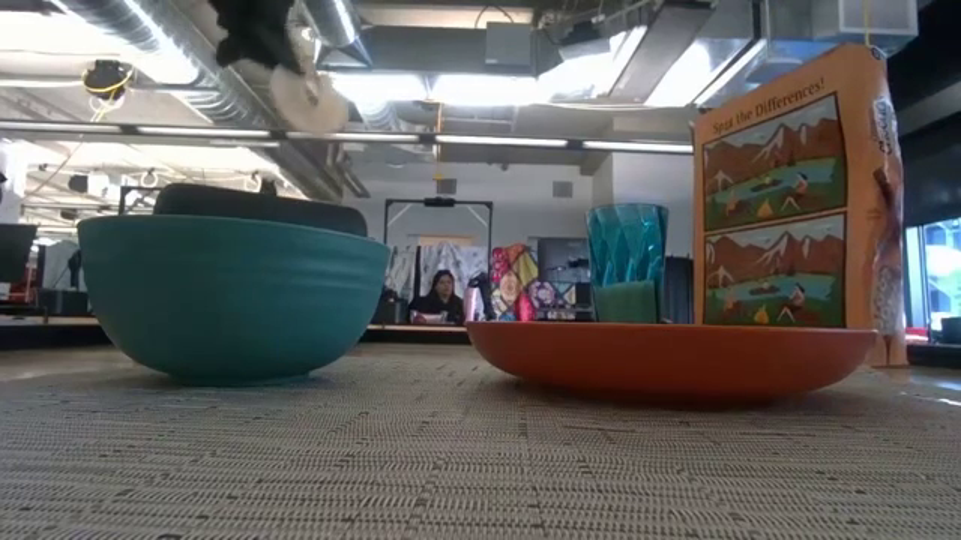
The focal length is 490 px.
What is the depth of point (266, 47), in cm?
58.0
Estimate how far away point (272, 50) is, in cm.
58.2
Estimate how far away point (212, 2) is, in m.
0.566
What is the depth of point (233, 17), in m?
0.595
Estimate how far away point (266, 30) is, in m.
0.572
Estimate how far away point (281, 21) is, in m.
0.585
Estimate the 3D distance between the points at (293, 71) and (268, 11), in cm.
6.8
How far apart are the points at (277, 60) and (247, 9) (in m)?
0.062
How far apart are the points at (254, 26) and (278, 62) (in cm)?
5.6
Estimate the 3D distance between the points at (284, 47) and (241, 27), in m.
0.063
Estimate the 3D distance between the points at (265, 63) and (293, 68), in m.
0.039
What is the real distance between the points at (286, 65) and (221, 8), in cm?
8.7
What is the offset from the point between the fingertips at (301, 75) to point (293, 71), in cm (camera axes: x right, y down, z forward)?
-0.5, -0.1, -1.2
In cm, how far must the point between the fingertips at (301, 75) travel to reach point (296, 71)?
1.4
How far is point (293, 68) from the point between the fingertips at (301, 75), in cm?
1.7
